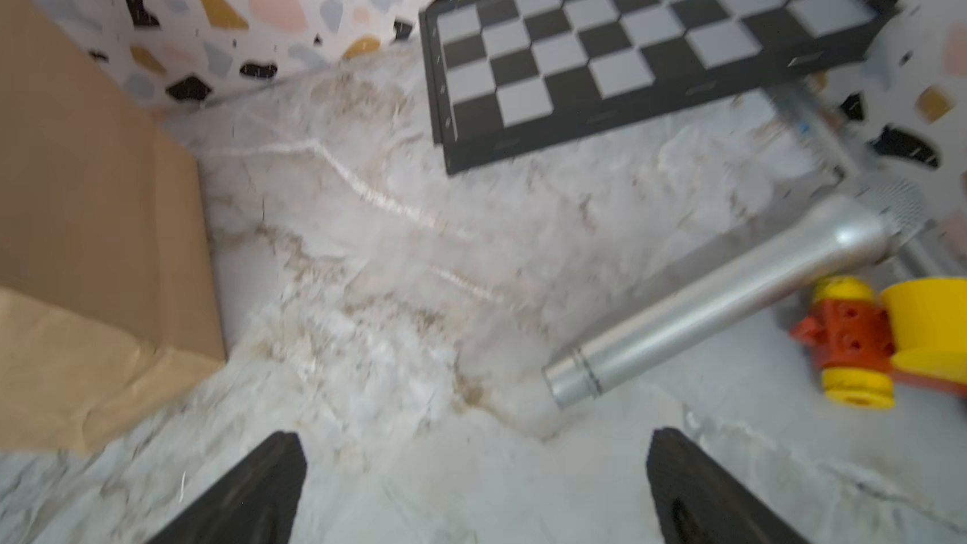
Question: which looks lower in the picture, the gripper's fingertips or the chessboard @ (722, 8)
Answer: the gripper's fingertips

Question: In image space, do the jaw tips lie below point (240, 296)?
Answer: yes

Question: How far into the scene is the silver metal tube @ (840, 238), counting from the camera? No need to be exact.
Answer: 21 centimeters

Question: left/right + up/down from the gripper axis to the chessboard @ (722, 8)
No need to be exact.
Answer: right: 20 centimeters, then up: 10 centimeters

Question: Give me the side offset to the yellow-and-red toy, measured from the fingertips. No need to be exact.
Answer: right: 20 centimeters

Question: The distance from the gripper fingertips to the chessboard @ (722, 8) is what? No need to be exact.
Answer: 37 centimeters

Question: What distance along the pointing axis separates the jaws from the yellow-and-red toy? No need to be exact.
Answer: 7 centimeters

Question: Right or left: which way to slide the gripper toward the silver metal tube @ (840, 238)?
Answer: right

